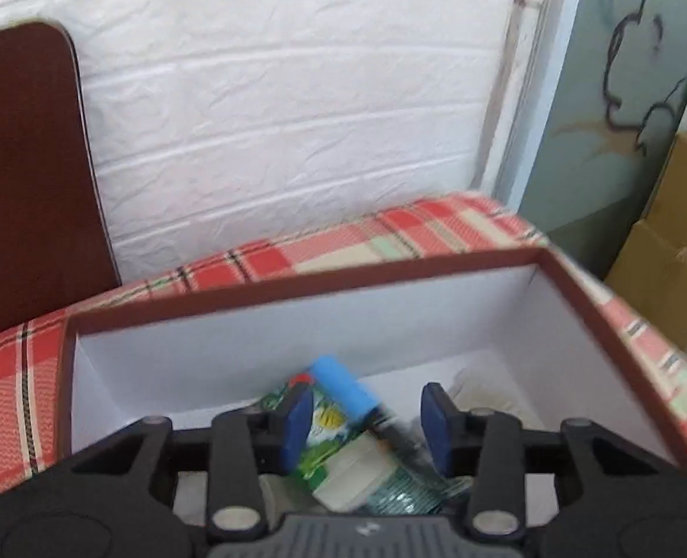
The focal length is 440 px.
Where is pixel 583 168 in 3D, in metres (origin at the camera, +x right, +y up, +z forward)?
(0.444, 0.211, 0.715)

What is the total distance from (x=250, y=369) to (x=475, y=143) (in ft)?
1.439

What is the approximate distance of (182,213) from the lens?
0.369m

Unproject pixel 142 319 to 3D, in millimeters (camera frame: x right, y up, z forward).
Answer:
(-93, -18, 188)

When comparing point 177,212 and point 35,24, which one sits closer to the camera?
point 35,24

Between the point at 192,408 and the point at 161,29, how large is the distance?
10.31 inches

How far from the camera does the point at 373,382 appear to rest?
11.20 inches

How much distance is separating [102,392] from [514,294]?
0.819 ft

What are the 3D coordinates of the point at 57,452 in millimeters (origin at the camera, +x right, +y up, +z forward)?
(-107, -63, 129)

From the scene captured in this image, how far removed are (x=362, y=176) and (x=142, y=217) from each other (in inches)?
9.21

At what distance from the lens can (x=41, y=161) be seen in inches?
9.74

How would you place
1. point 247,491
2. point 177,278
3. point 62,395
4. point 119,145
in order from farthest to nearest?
1. point 177,278
2. point 119,145
3. point 62,395
4. point 247,491

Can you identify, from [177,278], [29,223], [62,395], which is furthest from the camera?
[177,278]

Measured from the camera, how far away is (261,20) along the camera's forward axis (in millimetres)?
302

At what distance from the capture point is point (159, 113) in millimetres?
303

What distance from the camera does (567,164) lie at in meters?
0.672

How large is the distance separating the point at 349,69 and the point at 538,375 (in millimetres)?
306

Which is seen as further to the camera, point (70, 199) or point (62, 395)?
point (70, 199)

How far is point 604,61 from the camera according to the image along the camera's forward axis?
0.551 meters

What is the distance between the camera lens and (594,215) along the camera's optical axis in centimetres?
87.8

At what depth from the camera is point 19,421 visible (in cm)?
22.6

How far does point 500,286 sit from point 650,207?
0.932 metres

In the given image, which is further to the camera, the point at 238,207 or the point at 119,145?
the point at 238,207
